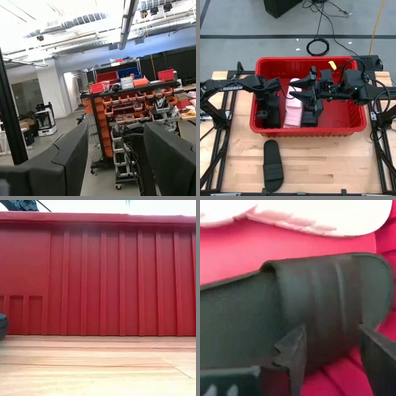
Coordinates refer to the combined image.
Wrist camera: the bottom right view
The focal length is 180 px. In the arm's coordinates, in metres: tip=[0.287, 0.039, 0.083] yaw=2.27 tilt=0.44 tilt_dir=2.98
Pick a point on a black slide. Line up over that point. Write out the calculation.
Black slide: at (250, 309)
Where the gripper would land: (318, 322)
Error right in the image ≈ -0.048 m
Error up in the image ≈ 0.011 m
Image right, in the arm's axes = (cos(yaw), sin(yaw)) = (cos(2.27), sin(2.27)) = (-0.644, 0.765)
Image up, in the arm's axes = (-sin(yaw), cos(yaw)) = (-0.765, -0.644)
Move = error right * image right + error up * image up = -0.048 * (-0.644, 0.765) + 0.011 * (-0.765, -0.644) = (0.022, -0.044) m
Target = tip + move = (0.287, 0.039) + (0.022, -0.044) = (0.309, -0.005) m
Length of the move = sqrt(0.022^2 + (-0.044)^2) = 0.049 m
Lined up already (within 0.02 m)? 0.049 >= 0.02, so no
